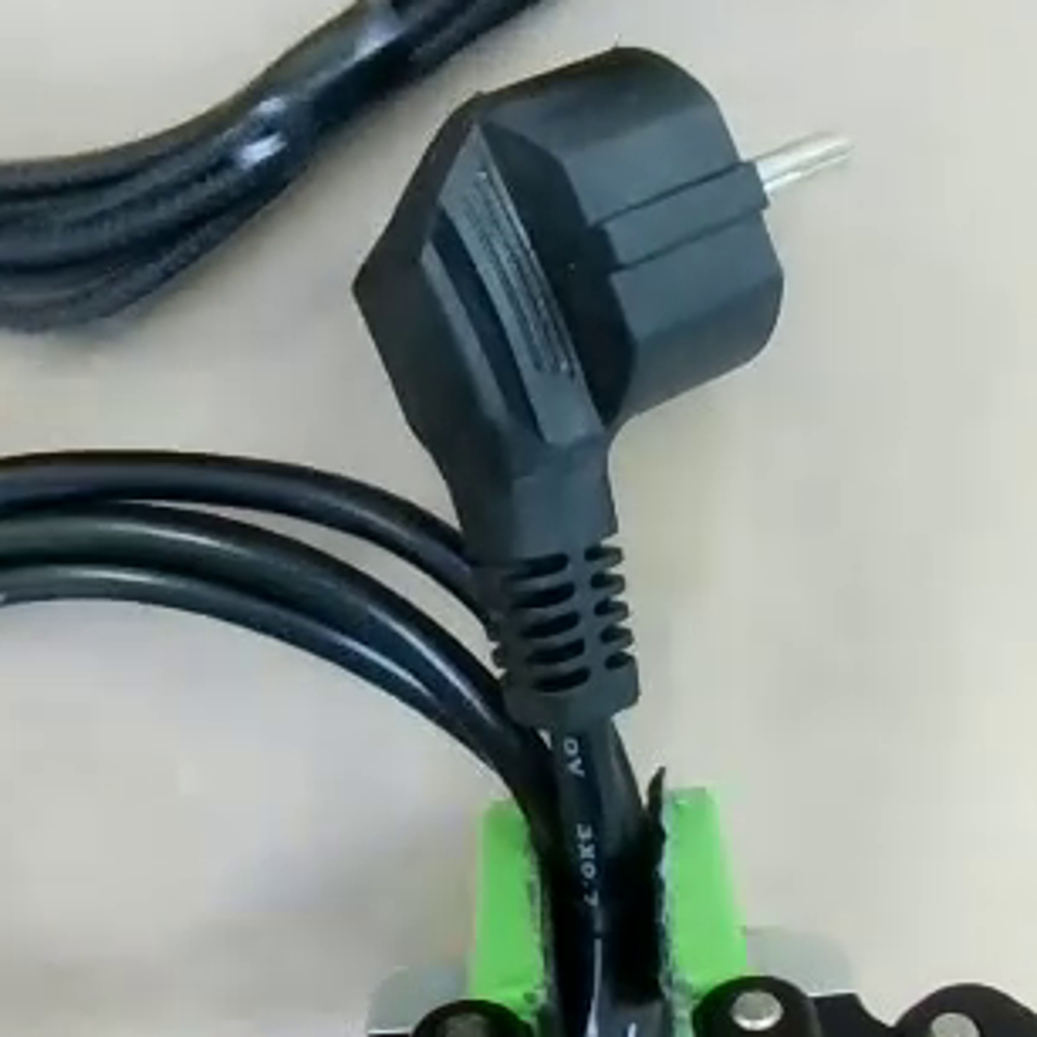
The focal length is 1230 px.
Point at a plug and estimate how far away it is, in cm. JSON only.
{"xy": [575, 265], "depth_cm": 11.4}
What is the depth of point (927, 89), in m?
0.15
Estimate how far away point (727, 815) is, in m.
0.20
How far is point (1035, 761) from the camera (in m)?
0.19
